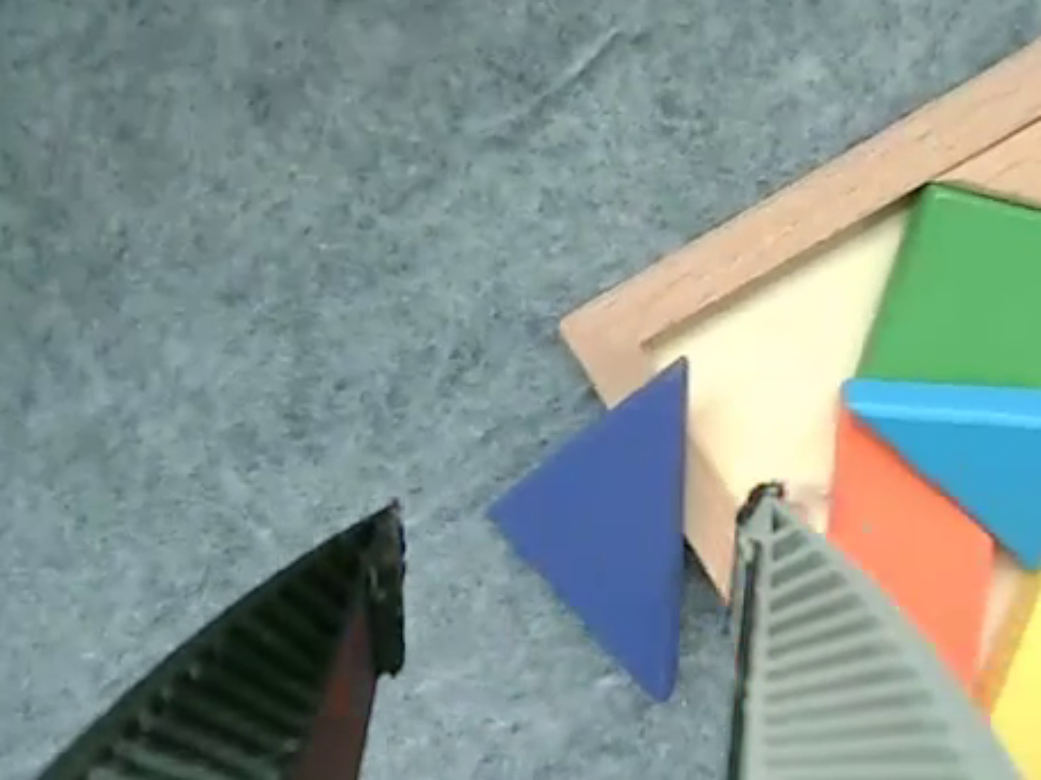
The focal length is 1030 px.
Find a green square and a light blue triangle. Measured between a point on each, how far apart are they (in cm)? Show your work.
Green square: at (1005, 293), depth ≈ 16.3 cm
Light blue triangle: at (1000, 449), depth ≈ 16.4 cm
Offset in the image plane ≈ 2.4 cm
Depth offset = 16.4 − 16.3 = 0.1 cm
Straight-line distance = √(offset in the image plane² + depth offset²) = √(2.4² + 0.1²) = 2.4 cm
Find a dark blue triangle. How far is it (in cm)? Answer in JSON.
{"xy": [593, 518], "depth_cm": 17.5}
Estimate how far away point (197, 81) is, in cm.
18.5
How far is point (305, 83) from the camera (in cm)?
18.2
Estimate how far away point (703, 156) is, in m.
0.175
